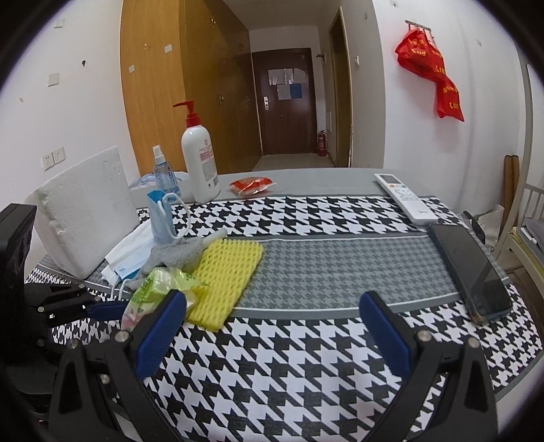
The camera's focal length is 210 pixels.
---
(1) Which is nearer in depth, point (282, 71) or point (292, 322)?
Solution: point (292, 322)
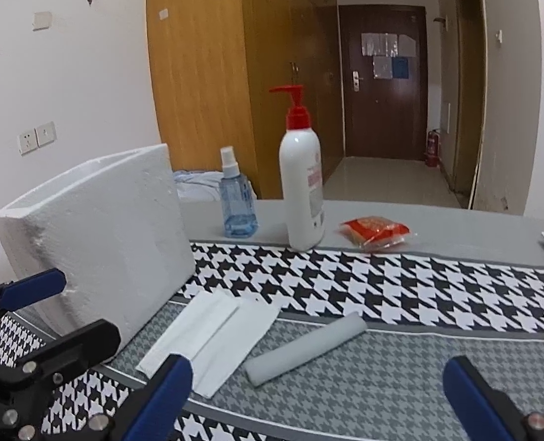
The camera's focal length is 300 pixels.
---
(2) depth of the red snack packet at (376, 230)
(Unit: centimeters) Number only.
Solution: 34.6
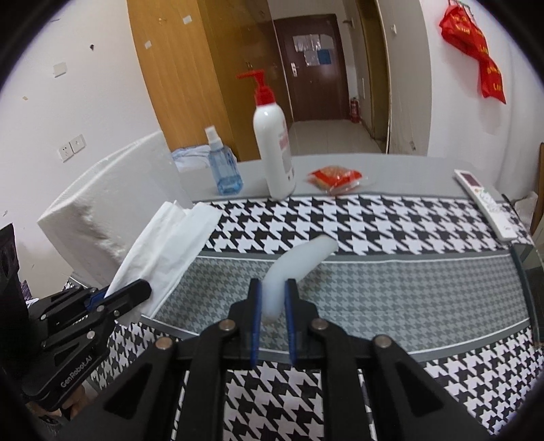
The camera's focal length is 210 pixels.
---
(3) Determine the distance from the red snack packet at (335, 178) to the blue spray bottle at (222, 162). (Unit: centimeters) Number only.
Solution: 18.7
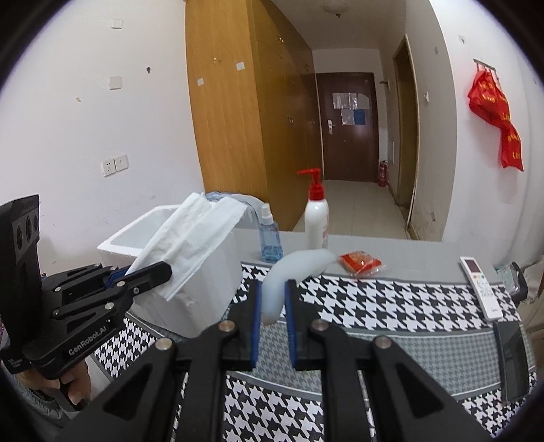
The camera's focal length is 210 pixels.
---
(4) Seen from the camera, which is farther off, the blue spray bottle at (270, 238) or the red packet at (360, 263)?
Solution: blue spray bottle
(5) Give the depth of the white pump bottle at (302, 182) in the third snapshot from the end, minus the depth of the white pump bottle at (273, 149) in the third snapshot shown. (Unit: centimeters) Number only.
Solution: 6.7
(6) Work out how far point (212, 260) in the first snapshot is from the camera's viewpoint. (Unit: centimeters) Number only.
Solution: 22.5
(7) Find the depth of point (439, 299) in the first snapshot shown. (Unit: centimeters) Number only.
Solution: 14.9
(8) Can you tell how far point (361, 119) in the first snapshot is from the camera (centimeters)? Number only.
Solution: 140.8
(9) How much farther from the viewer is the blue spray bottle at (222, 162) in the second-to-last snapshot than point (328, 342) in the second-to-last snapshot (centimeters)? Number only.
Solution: 26.8
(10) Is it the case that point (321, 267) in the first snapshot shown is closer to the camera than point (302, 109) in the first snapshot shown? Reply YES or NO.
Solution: YES
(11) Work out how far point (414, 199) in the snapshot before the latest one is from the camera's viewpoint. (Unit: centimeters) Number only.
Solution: 26.6
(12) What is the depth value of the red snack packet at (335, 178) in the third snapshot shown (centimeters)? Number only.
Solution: 30.4
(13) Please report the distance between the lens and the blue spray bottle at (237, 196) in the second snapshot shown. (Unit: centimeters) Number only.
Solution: 41.4
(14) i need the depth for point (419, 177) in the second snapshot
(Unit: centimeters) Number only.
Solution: 284.9
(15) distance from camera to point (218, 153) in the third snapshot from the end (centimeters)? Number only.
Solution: 154.3
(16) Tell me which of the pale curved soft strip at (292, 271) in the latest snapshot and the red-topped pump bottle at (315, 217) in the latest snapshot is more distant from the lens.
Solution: red-topped pump bottle
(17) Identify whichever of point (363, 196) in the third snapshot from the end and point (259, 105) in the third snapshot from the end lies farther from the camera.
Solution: point (363, 196) in the third snapshot from the end
